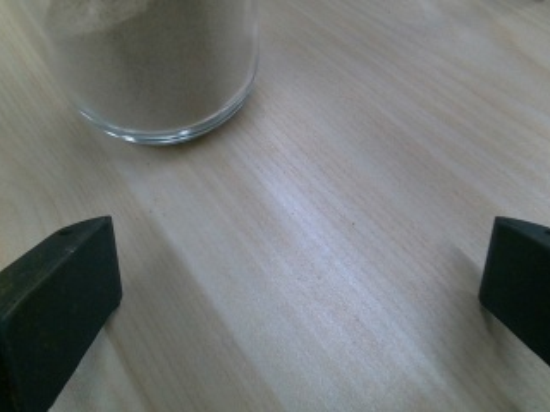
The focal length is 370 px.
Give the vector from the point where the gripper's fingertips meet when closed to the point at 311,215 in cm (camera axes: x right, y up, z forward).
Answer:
(0.8, 0.5, 3.2)

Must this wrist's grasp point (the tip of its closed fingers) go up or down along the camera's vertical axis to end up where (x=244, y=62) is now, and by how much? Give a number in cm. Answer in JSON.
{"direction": "up", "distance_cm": 6.6}

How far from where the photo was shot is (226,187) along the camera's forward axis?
14.9cm

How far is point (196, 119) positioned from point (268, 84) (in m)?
0.044

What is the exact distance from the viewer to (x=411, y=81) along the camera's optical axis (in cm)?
17.6

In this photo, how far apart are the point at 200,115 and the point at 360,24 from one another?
0.104 metres

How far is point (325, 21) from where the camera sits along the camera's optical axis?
0.194 m

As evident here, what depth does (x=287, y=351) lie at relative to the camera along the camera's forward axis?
12.1 centimetres

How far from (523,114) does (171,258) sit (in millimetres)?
163

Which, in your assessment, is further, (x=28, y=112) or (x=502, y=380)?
(x=28, y=112)

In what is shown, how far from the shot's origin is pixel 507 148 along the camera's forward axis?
15.9cm

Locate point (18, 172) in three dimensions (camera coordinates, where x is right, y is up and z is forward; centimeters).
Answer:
(-10.7, 1.4, 15.2)

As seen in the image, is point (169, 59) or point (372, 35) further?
point (372, 35)

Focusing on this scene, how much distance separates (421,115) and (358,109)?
2.8 cm

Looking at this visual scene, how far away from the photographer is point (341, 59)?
7.18 inches

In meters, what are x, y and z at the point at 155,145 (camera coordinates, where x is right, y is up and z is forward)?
(-0.051, 0.026, 0.158)

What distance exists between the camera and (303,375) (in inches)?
4.65

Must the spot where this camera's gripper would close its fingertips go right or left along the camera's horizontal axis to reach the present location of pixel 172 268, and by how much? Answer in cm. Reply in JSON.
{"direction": "left", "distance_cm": 4.3}

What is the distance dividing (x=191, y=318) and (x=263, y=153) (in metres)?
0.072

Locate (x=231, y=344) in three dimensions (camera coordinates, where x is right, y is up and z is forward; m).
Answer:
(-0.014, -0.045, 0.122)

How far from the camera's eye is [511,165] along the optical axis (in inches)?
6.10

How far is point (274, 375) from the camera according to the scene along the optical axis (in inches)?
4.64

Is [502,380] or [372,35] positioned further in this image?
[372,35]

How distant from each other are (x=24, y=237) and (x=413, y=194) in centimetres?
15.1

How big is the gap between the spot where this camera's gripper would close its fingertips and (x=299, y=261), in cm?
2.6
